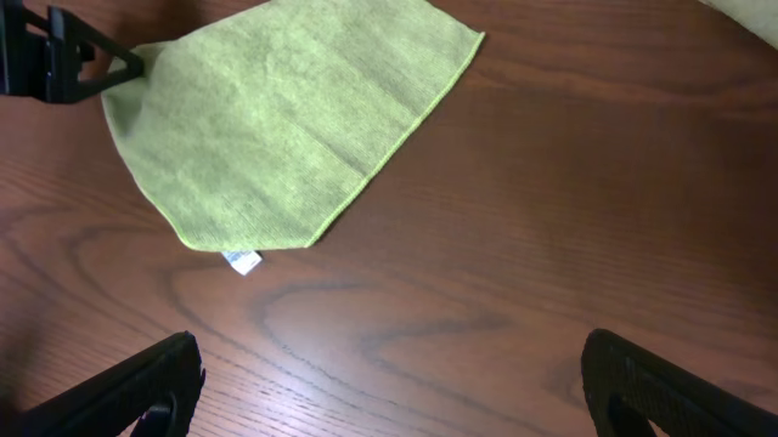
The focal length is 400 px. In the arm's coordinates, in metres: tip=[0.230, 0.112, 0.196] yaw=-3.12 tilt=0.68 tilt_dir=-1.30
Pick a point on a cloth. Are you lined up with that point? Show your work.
Cloth: at (274, 107)
Where the gripper would land if lowered straight down: (442, 324)
Error right in the image ≈ -0.143 m
Error up in the image ≈ 0.186 m
Image right, in the arm's axes = (cos(yaw), sin(yaw)) = (cos(-3.12), sin(-3.12)) = (-1.000, -0.022)
Image up, in the arm's axes = (-sin(yaw), cos(yaw)) = (0.022, -1.000)
Move = error right · image right + error up · image up = -0.143 · (-1.000, -0.022) + 0.186 · (0.022, -1.000) = (0.147, -0.183) m
Target = tip + move = (0.230, 0.112) + (0.147, -0.183) = (0.377, -0.071) m
Distance to move = √(0.147² + (-0.183)²) = 0.235 m
Lined up (within 0.02 m)? 0.235 ≥ 0.02, so no
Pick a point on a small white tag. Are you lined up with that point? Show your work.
Small white tag: at (244, 260)
Where the gripper would land if lowered straight down: (442, 324)
Error right in the image ≈ -0.165 m
Error up in the image ≈ 0.051 m
Image right, in the arm's axes = (cos(yaw), sin(yaw)) = (cos(-3.12), sin(-3.12)) = (-1.000, -0.022)
Image up, in the arm's axes = (-sin(yaw), cos(yaw)) = (0.022, -1.000)
Move = error right · image right + error up · image up = -0.165 · (-1.000, -0.022) + 0.051 · (0.022, -1.000) = (0.166, -0.047) m
Target = tip + move = (0.230, 0.112) + (0.166, -0.047) = (0.396, 0.065) m
Distance to move = √(0.166² + (-0.047)²) = 0.173 m
Lined up (within 0.02 m)? 0.173 ≥ 0.02, so no
